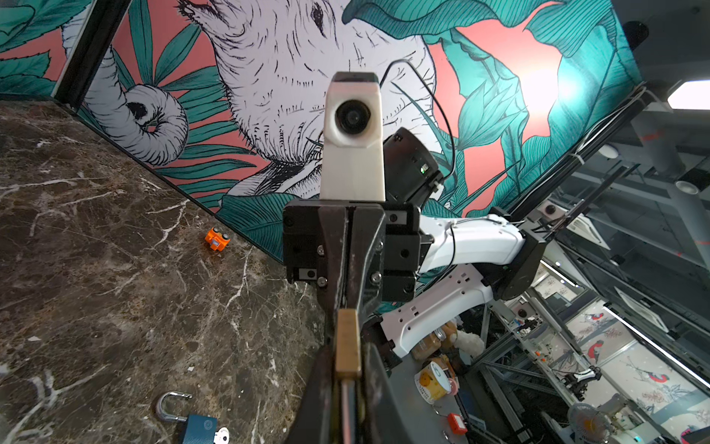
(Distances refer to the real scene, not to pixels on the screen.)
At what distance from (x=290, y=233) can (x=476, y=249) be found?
0.283m

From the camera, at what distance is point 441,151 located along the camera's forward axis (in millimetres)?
666

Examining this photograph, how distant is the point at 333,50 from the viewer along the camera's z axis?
557 millimetres

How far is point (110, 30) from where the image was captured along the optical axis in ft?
1.625

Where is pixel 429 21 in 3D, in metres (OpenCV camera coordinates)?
(0.163, -0.413, 0.548)

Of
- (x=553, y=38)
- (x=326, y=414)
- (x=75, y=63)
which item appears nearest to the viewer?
(x=326, y=414)

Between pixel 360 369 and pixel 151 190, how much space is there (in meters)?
0.606

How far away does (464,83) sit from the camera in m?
0.606

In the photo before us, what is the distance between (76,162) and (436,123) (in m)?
0.737

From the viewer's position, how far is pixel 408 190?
249mm

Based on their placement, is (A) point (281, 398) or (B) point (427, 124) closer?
(A) point (281, 398)

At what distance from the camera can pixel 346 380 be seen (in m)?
0.076

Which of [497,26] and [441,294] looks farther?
[497,26]

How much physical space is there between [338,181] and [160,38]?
2.097 ft

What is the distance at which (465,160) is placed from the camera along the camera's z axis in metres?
0.685

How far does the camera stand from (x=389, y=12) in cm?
53.6

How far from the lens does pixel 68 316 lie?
282 millimetres

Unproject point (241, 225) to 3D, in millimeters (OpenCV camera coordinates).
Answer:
(-320, 8, 695)

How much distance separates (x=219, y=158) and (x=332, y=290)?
0.632 m

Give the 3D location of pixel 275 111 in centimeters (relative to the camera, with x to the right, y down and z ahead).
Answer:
(-19.2, -24.9, 59.5)

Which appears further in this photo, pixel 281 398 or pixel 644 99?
pixel 644 99

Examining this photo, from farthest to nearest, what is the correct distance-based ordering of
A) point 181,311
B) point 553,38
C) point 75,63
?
point 553,38 > point 75,63 > point 181,311

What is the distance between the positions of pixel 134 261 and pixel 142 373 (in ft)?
0.540
